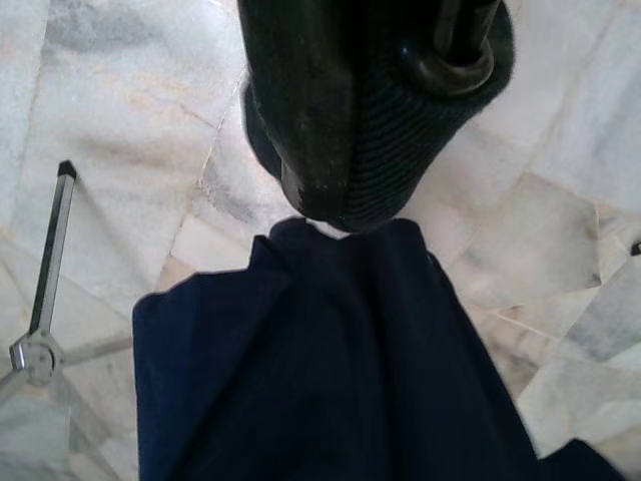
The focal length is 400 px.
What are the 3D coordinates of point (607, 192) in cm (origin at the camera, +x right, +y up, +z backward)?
(54.0, 10.0, -74.9)

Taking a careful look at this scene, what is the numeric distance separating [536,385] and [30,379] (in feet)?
3.475

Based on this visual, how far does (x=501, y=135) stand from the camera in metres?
0.706

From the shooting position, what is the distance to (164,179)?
2.517ft

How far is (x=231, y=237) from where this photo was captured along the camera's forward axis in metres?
0.821

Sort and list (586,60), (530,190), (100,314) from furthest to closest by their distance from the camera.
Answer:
1. (100,314)
2. (530,190)
3. (586,60)

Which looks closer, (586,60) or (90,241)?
(586,60)

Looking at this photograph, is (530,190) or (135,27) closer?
(135,27)

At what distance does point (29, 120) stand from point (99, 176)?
14.7 cm

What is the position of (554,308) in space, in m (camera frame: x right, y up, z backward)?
(0.515, -0.137, -0.879)

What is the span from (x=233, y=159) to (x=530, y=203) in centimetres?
57.1

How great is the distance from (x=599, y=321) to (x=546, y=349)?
128mm

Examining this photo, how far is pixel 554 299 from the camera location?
34.16 inches

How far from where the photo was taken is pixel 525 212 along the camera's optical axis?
0.775 meters

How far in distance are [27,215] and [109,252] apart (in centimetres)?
17.3

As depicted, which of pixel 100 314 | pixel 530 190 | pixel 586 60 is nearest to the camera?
pixel 586 60

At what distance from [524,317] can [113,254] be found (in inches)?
35.90

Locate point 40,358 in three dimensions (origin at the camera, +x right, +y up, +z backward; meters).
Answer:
(-0.426, -0.170, -0.599)

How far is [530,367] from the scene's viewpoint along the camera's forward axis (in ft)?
3.162

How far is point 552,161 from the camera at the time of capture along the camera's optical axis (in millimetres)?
726

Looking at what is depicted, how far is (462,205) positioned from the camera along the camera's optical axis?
0.772 meters

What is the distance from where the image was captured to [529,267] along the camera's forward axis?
32.80 inches
